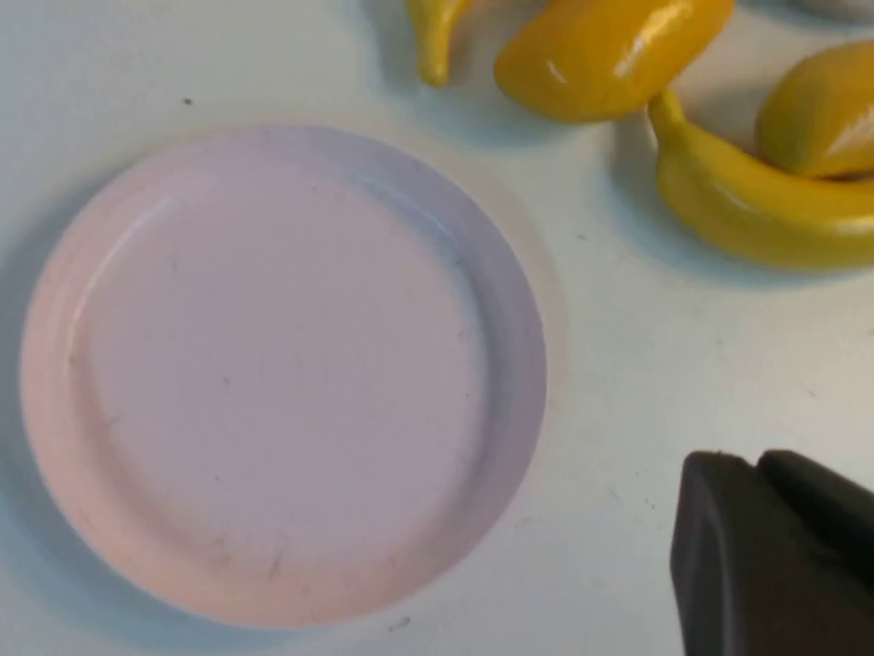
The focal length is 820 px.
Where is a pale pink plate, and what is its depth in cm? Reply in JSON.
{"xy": [283, 358], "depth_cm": 31.1}
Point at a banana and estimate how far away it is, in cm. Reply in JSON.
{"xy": [772, 217], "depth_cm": 33.4}
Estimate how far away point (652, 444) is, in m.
0.330
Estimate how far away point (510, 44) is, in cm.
34.0
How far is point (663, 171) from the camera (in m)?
0.357
